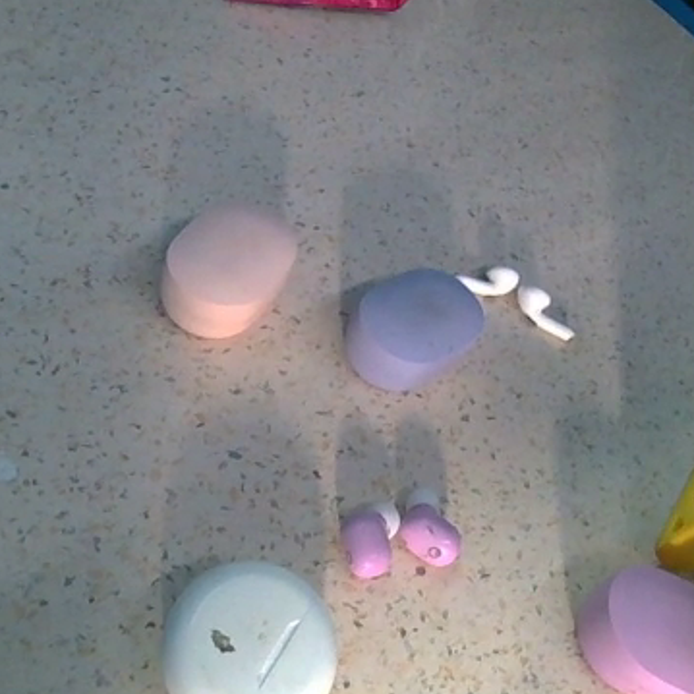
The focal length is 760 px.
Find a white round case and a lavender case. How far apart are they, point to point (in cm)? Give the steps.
White round case: at (250, 652), depth ~ 20.0 cm
Lavender case: at (416, 327), depth ~ 28.5 cm
Difference across the image ~ 10.5 cm
Depth difference = 28.5 - 20.0 = 8.5 cm
Total distance = sqrt(difference across the image**2 + depth difference**2) = sqrt(10.5**2 + 8.5**2) = 13.5 cm
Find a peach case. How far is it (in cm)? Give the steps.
Position in the image: (227, 271)
Edges: (171, 246), (278, 295)
Size in pixels = sqrt((278 - 171)**2 + (295 - 246)**2) = 118 px
Real size ~ 4.3 cm
Distance from the camera = focal length * real size / size in pixels = 760 * 4.3 / 118 = 27.7 cm
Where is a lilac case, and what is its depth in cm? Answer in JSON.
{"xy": [656, 640], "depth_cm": 23.9}
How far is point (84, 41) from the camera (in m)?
0.364
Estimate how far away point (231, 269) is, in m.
0.273
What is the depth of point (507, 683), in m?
0.242
